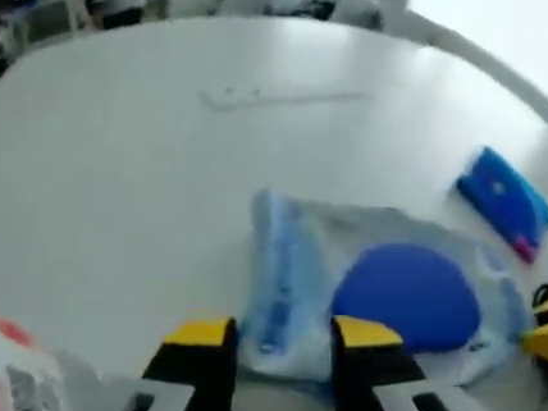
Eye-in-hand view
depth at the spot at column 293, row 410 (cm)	10
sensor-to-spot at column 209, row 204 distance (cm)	18
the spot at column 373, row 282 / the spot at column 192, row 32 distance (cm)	61
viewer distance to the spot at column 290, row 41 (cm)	52
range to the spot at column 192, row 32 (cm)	50
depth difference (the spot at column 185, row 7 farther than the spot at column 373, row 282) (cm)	192
